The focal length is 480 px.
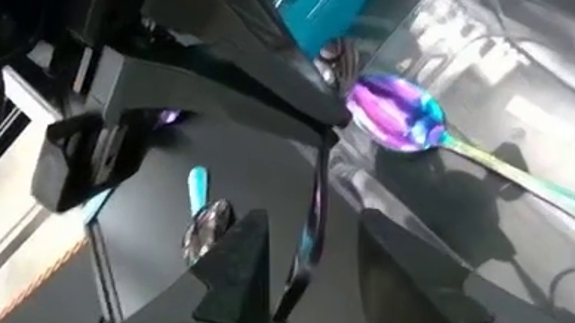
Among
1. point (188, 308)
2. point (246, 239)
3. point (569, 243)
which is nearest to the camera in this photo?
point (188, 308)

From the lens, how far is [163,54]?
0.519 feet

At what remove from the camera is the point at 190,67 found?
0.518ft

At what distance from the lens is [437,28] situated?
324 mm

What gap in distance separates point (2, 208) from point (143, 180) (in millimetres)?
2075

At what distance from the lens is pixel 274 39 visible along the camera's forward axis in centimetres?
15.4

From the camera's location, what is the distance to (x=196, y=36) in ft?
0.512

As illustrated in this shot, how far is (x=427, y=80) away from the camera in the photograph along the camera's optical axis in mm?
318

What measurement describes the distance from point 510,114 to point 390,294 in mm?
228

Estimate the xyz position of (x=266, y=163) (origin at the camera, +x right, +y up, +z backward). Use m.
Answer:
(-0.017, -0.002, -0.371)

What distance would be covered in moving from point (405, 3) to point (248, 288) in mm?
320

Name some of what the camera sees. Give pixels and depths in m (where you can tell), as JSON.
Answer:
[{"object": "handle", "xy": [316, 208]}, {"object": "iridescent purple-teal spoon", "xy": [399, 114], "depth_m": 0.298}]

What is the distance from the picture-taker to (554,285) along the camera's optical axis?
24.5 cm

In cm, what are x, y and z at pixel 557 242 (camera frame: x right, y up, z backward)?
(13.8, -4.1, -25.0)

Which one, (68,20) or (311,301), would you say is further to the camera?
(311,301)

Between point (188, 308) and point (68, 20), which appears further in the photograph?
point (68, 20)

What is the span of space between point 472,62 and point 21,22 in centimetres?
25.6

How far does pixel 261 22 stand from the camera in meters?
0.154
